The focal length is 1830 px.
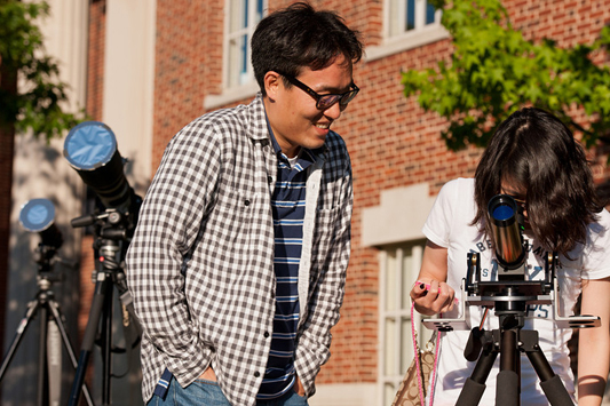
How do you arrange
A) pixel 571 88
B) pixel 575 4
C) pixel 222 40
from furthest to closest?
pixel 222 40 > pixel 575 4 > pixel 571 88

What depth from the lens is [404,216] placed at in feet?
55.7

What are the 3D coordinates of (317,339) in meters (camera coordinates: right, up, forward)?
(0.04, -0.39, 5.24)

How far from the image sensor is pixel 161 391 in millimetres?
4846

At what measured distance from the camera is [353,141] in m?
18.1

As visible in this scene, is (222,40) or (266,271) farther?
(222,40)

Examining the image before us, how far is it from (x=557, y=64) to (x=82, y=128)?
3326mm

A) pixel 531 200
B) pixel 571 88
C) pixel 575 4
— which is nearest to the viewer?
pixel 531 200

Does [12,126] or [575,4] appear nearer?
[575,4]

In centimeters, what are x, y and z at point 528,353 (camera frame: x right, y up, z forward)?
(54, -36, 441)

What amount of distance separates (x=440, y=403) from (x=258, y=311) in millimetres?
588

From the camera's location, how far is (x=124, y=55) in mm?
23647

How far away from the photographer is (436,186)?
53.4 ft

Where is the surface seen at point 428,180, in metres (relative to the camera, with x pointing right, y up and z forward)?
(1.11, 0.21, 16.48)

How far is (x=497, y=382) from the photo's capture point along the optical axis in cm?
431

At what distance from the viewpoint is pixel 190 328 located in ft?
15.8

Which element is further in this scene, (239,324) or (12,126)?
(12,126)

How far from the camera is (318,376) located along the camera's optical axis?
60.4 ft

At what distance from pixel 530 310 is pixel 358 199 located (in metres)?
13.2

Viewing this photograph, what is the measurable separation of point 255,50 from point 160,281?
0.77 metres

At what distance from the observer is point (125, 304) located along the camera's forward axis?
380 inches

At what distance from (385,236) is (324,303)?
12040mm

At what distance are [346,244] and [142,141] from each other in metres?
17.9
